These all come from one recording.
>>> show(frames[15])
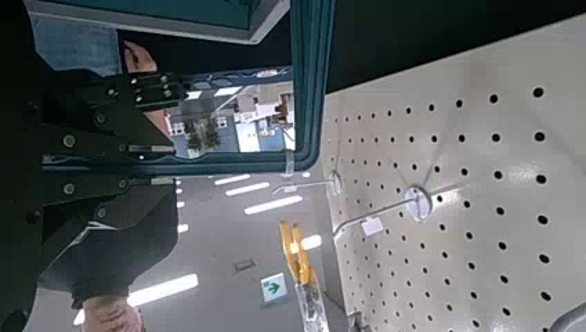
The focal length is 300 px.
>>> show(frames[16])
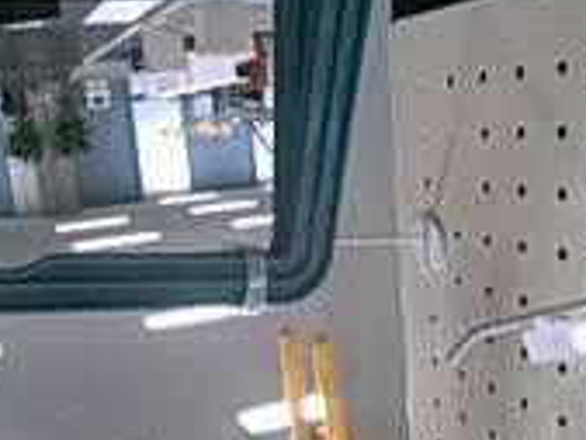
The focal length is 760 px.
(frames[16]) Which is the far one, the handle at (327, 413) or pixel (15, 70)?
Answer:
pixel (15, 70)
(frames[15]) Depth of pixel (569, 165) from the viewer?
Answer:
7.2 inches
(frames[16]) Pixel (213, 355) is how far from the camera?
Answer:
175.9 inches
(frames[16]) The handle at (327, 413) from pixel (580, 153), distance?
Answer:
8.0 inches
